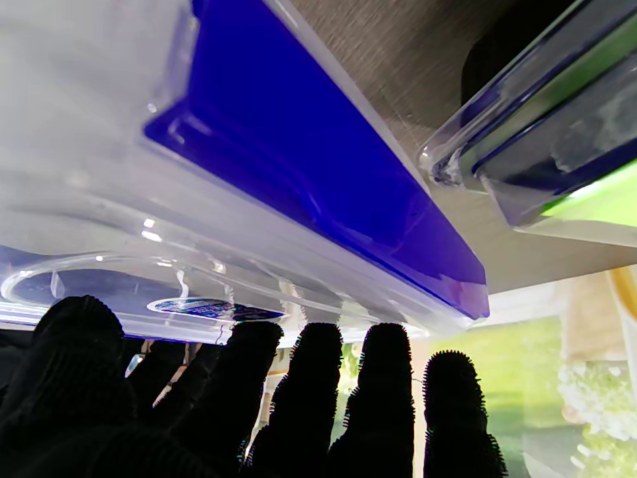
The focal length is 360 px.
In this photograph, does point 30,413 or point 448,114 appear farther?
point 448,114

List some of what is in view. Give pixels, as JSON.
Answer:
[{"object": "lid", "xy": [61, 165]}]

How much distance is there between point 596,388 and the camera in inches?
12.98

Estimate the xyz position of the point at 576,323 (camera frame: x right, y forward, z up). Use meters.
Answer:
(0.238, 0.363, -0.080)

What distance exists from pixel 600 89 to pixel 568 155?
0.53 inches

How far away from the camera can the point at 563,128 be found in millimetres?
82

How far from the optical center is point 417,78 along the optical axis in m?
0.127

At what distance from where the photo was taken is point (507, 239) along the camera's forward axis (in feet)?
0.931

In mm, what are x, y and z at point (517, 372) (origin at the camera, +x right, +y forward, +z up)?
(204, 394, -139)

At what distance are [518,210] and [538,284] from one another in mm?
365

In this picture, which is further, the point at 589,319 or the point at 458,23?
the point at 589,319

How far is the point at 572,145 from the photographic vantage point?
8.3 centimetres

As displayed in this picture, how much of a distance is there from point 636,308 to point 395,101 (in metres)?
0.325

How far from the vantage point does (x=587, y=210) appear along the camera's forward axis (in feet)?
0.297

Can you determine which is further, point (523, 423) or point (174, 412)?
point (523, 423)

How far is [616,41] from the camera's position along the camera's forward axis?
0.070 metres

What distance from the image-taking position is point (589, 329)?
352mm

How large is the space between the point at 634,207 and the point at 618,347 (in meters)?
0.312
